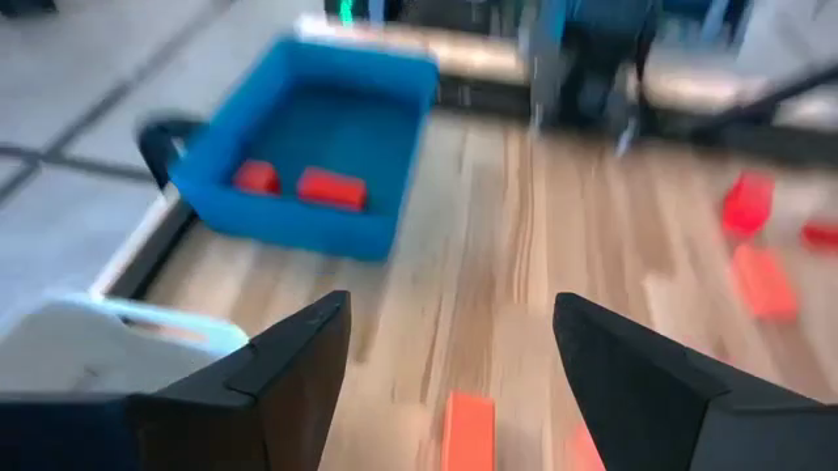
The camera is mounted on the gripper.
(1) Excluding the object nearer the right edge of the view, which one remains, the red block near (330, 189) or the orange block near (469, 412)?
A: the red block B: the orange block
Solution: A
(2) If you number the objects in this photo along a horizontal line so that the red block near (330, 189) gets a smaller number than the orange block near (469, 412), do you start counting from the right or left?
A: left B: right
Solution: A
